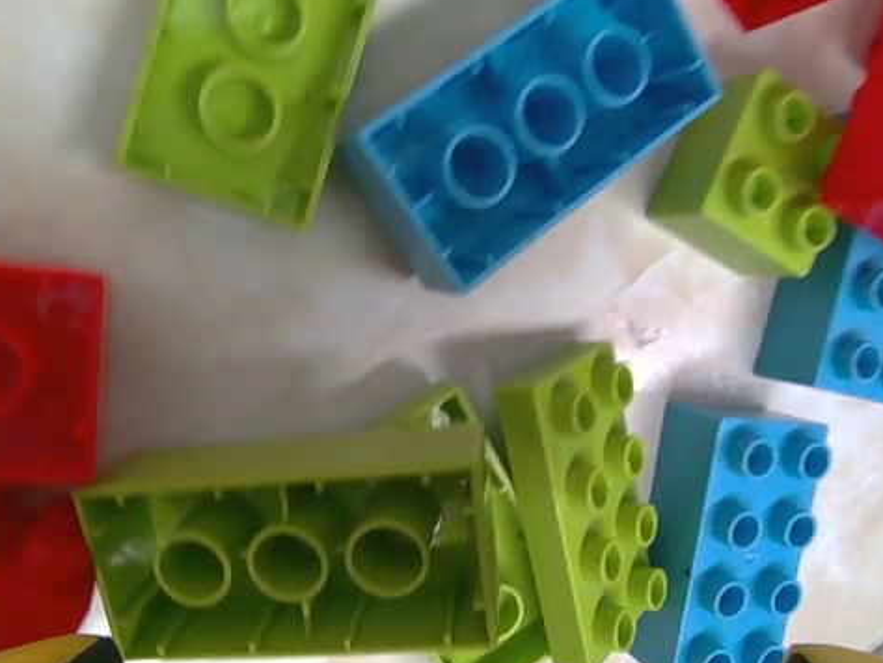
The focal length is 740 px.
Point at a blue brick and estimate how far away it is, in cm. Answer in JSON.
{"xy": [526, 127], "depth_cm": 13.3}
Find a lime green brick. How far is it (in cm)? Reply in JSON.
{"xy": [258, 40], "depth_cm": 12.1}
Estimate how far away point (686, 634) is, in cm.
16.6
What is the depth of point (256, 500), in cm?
12.3
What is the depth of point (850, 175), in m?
0.137
